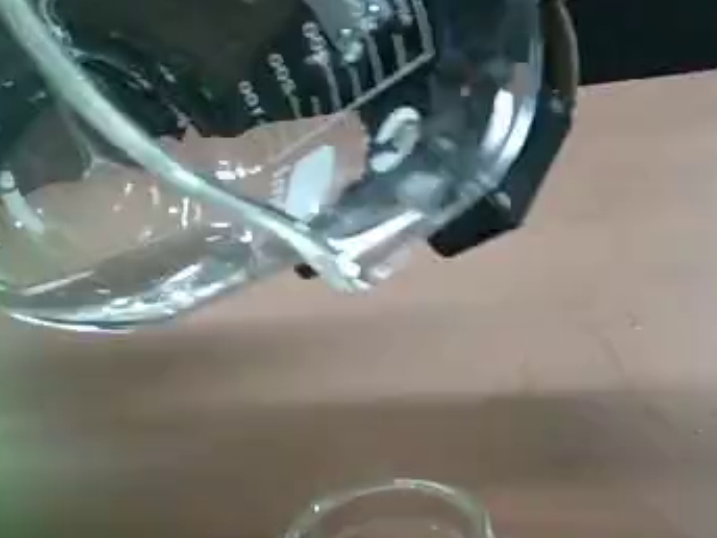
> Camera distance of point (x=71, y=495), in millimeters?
480mm
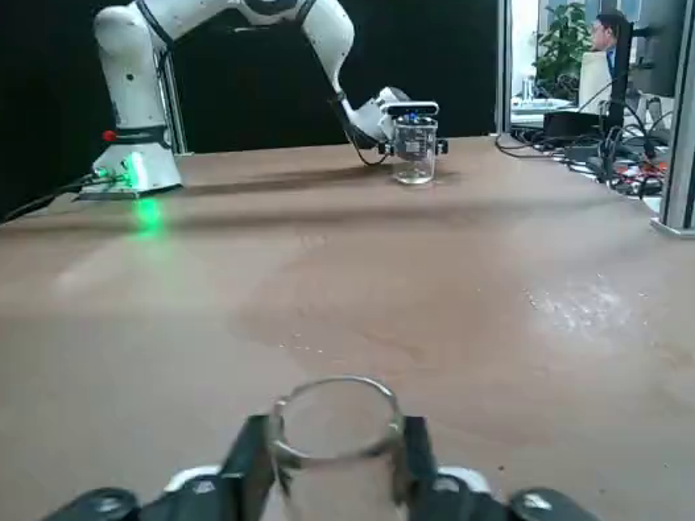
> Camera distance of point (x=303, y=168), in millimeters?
1417mm
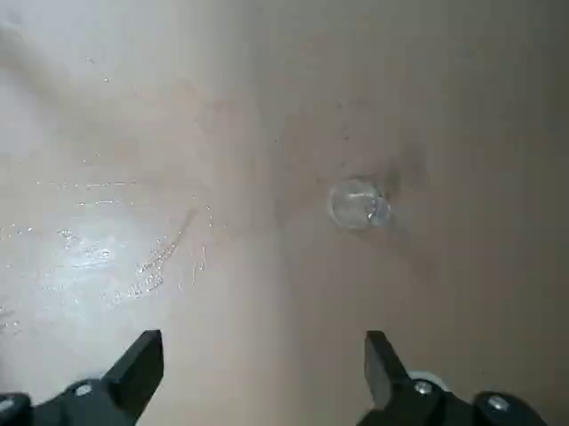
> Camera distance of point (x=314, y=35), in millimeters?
575mm
